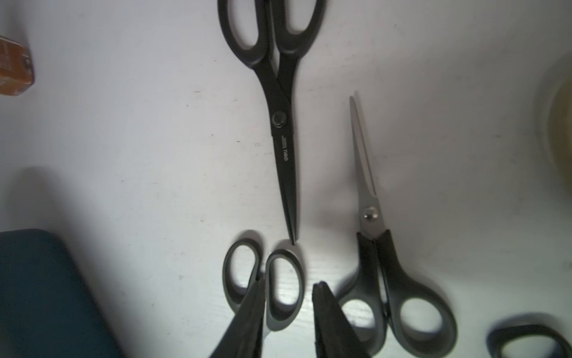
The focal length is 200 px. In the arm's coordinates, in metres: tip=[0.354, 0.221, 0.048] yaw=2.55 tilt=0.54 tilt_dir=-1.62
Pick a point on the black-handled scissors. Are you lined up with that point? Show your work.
Black-handled scissors: pixel (376, 248)
Spot straight below the gripper: (301, 264)
Offset right in the image: about 0.043 m
Offset up in the image: about 0.015 m
Image right, in the arm's axes = (cos(yaw), sin(yaw)) = (cos(2.55), sin(2.55)) = (-0.830, 0.558)
Image up, in the arm's axes = (-sin(yaw), cos(yaw)) = (-0.558, -0.830)
Move = offset right * image right + offset up * image up = 0.043 * (-0.830, 0.558) + 0.015 * (-0.558, -0.830) = (-0.044, 0.012) m
New position = tip + move = (0.354, 0.221) + (-0.044, 0.012) = (0.310, 0.233) m
Length of the move = sqrt((-0.044)^2 + 0.012^2) = 0.046 m
Lined up (within 0.02 m)? 0.046 >= 0.02, so no
